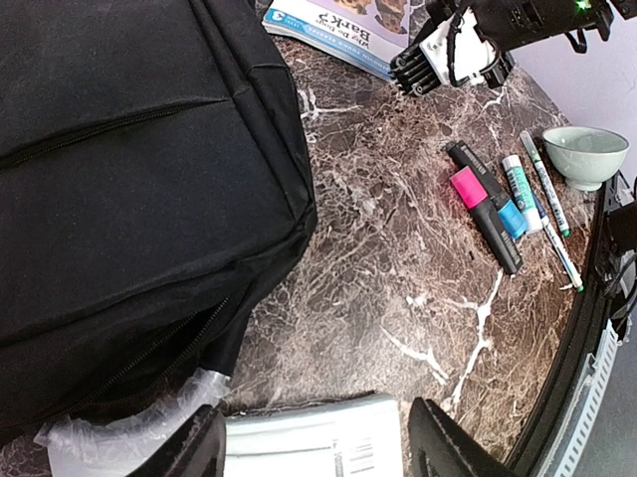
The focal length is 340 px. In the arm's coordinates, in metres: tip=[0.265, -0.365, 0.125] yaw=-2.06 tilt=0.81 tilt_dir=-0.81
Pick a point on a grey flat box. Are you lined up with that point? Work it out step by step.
Grey flat box: at (318, 439)
Spot straight below the gripper: (260, 387)
Gap right in the image ≈ 0.031 m
Gap up in the image ≈ -0.031 m
Image right, in the arm's axes = (cos(yaw), sin(yaw)) = (cos(-2.06), sin(-2.06)) = (-0.470, -0.883)
Image up, in the arm's axes = (-sin(yaw), cos(yaw)) = (0.883, -0.470)
Move = gap right × image right + gap up × image up = 0.031 × (-0.470, -0.883) + (-0.031) × (0.883, -0.470) = (-0.042, -0.013) m
New position = tip + move = (0.265, -0.365) + (-0.042, -0.013) = (0.223, -0.378) m
Length of the move = √((-0.042)² + (-0.013)²) = 0.044 m
Lined up (within 0.02 m)? 0.044 ≥ 0.02, so no
